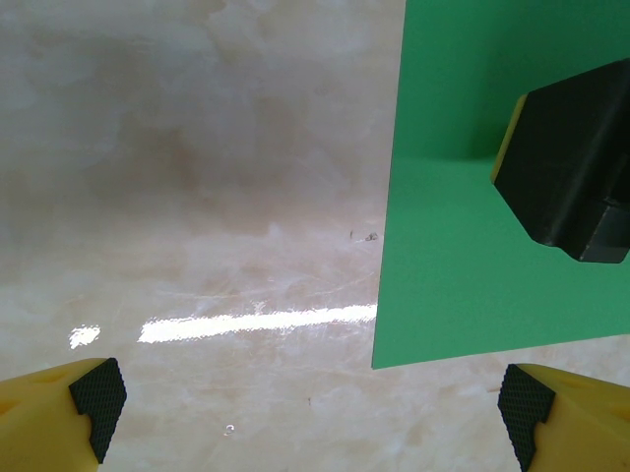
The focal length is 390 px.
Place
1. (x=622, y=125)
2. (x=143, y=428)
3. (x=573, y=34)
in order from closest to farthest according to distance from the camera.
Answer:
(x=622, y=125) < (x=143, y=428) < (x=573, y=34)

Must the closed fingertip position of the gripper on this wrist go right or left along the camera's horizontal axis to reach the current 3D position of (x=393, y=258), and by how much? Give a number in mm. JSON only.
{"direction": "right", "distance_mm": 38}

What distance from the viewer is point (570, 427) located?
7.0 cm

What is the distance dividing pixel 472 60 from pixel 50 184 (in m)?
0.17

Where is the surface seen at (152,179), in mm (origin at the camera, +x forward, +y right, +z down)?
(140, -57, -22)

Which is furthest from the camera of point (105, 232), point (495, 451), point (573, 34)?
point (495, 451)

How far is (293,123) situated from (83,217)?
8.4 cm

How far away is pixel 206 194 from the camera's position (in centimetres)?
14.7

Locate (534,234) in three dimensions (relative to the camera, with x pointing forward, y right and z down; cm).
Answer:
(13.6, 8.0, -0.2)

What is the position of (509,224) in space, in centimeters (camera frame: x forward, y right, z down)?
(19.4, 10.1, -0.7)

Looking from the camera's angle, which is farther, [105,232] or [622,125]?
[105,232]

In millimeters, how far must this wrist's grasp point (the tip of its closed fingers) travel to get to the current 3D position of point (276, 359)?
81

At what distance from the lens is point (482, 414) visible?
0.22m

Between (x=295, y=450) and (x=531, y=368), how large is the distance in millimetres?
136

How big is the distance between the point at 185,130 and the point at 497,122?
139 millimetres

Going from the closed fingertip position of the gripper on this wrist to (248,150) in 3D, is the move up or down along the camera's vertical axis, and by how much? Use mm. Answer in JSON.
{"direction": "up", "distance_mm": 68}

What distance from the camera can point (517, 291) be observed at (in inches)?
8.10

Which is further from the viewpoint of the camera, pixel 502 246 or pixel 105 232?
pixel 502 246

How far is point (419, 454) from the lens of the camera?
21.1cm

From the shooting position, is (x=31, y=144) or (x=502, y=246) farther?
(x=502, y=246)

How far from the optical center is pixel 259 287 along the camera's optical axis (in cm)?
16.1

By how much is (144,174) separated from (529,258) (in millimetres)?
190

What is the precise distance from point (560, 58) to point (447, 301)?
0.418 ft

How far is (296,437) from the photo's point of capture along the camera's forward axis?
184mm

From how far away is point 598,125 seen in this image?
117mm

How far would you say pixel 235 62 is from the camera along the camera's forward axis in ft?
0.46

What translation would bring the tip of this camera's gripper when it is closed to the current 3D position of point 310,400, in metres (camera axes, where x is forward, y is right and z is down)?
(0.088, 0.000, 0.042)
